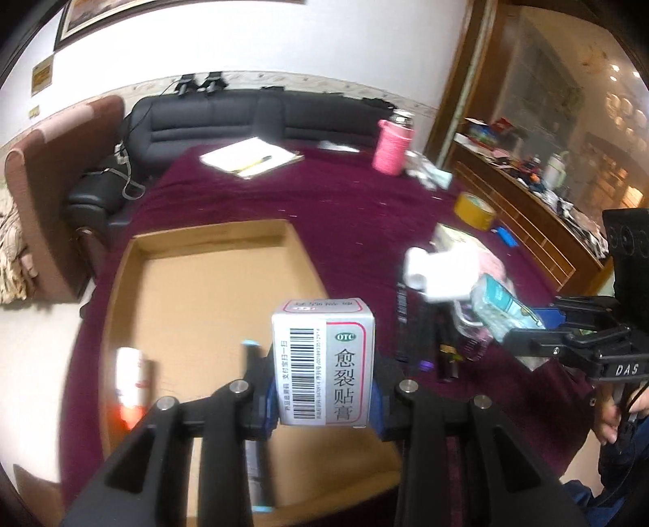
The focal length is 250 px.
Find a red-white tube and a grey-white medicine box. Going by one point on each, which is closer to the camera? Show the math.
Red-white tube: pixel (132, 379), depth: about 14.1 cm
Grey-white medicine box: pixel (322, 360), depth: about 8.1 cm
Compare the depths: 8.1 < 14.1
Answer: grey-white medicine box
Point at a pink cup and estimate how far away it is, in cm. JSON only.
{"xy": [391, 144], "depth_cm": 56.6}
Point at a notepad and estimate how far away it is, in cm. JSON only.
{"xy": [252, 156], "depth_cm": 52.7}
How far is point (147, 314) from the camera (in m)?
0.21
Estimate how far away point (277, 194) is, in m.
0.43
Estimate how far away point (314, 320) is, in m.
0.08
